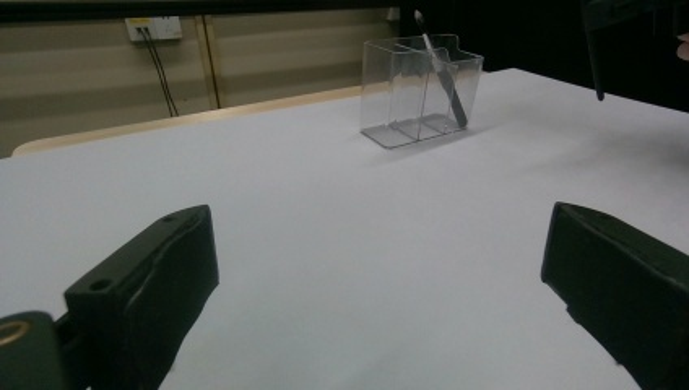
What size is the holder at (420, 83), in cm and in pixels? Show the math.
Real size ≈ 13.0 cm
Edge pixels: (363, 91), (475, 91)
Size in the image = 475 − 363 = 112 px
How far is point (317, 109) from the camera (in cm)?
47.3
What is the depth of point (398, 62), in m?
0.333
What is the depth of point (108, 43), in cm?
117.3
